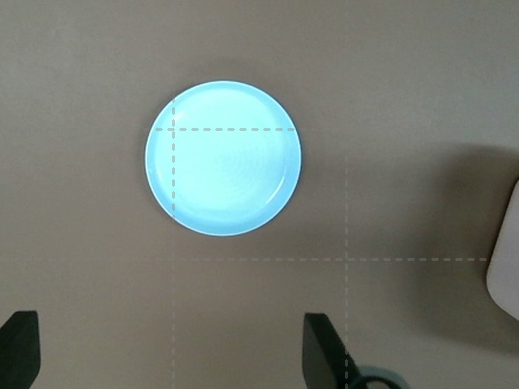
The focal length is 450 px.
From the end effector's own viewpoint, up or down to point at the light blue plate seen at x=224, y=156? up
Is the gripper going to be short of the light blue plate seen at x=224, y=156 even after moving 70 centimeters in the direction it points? Nope.
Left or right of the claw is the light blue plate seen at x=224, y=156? right
